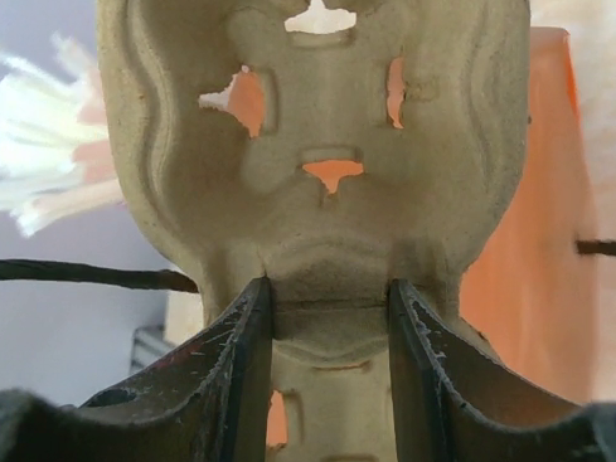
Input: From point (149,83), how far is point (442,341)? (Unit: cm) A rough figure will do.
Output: 10 cm
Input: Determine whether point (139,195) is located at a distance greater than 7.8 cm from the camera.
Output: Yes
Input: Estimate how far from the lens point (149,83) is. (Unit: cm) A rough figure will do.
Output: 14 cm
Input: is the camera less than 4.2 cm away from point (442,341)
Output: No
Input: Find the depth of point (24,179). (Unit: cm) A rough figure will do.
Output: 45 cm
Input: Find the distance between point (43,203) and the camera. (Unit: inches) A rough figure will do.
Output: 17 in
